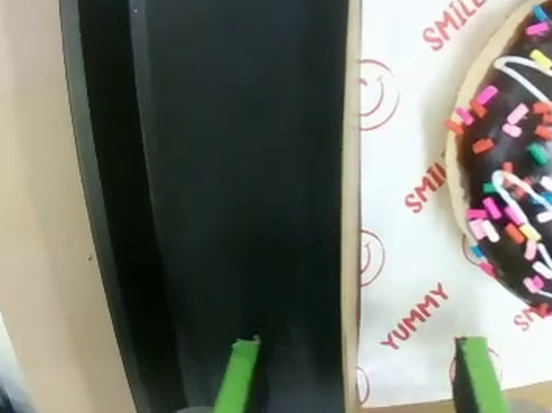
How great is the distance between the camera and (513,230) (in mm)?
122

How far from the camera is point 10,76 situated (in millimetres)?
131

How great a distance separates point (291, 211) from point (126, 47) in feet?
0.202

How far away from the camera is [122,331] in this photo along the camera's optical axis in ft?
0.483

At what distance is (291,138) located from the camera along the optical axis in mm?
146

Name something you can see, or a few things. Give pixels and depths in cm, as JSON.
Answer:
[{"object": "tray", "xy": [215, 120], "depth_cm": 14.2}]

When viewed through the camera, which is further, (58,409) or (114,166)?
(58,409)

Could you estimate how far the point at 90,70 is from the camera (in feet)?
0.408

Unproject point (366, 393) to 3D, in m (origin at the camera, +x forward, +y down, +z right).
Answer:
(0.165, 0.058, 0.027)

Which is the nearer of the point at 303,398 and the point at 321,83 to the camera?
the point at 321,83

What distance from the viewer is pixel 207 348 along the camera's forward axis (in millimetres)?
165

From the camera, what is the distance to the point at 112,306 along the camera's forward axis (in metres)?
0.145

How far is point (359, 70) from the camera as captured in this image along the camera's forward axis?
0.131 metres

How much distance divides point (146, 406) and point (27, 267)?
5.3cm

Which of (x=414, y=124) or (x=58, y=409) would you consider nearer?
(x=414, y=124)

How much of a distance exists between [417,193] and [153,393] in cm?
9.6

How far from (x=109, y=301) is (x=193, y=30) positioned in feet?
0.242

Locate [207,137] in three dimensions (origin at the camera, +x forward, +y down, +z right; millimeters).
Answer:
(143, -18, -18)
